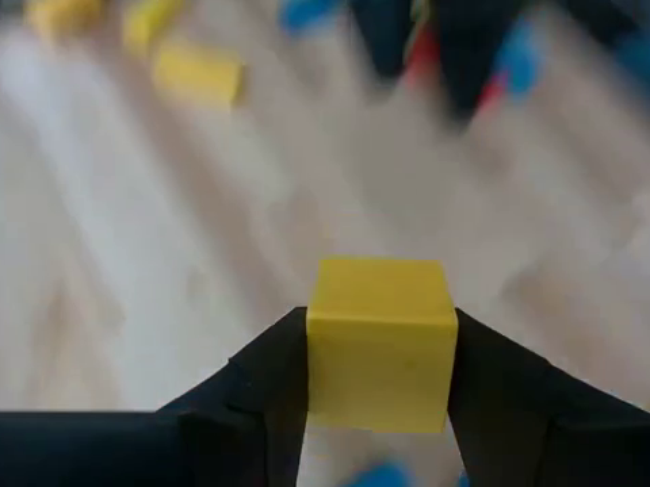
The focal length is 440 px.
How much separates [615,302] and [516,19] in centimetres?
24.6

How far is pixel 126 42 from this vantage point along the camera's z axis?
0.398 meters

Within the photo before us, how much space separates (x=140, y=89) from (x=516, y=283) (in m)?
0.347

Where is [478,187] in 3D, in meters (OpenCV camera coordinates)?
(0.126, -0.046, 0.357)

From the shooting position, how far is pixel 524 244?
33.9 centimetres

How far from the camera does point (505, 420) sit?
67mm

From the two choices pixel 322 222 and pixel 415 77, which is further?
pixel 415 77

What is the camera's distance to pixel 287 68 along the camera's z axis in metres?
0.396

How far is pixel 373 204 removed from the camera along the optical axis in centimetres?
34.6

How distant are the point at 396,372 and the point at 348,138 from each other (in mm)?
306

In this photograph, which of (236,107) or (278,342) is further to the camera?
(236,107)

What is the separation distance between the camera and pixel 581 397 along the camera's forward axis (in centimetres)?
6.1

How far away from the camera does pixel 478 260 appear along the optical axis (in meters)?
0.332

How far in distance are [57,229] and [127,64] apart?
6.40 inches

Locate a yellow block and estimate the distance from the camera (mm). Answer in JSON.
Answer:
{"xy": [379, 342], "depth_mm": 83}

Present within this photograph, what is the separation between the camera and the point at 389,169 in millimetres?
359

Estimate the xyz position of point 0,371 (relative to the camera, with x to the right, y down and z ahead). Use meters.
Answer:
(-0.210, 0.083, 0.283)

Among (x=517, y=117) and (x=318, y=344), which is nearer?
(x=318, y=344)
